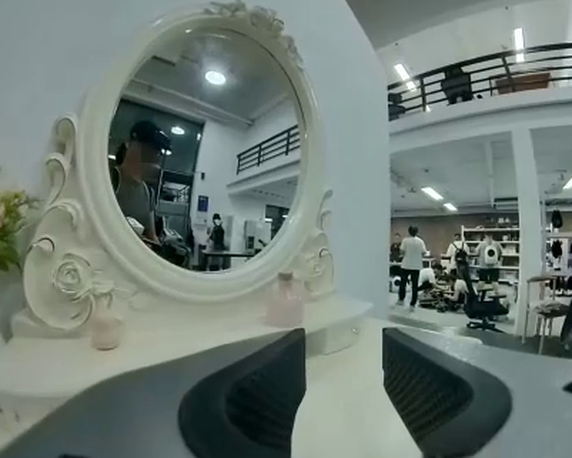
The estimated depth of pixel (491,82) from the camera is 176.6 cm.
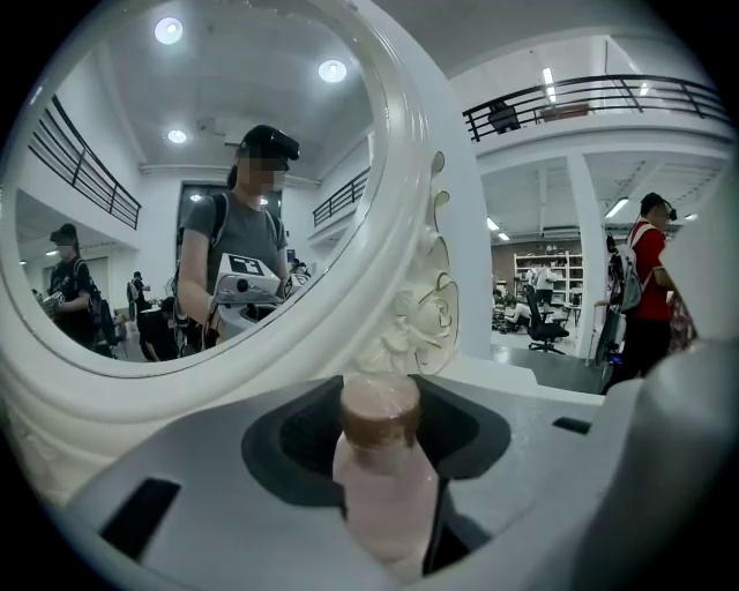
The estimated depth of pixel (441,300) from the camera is 18.9 cm.
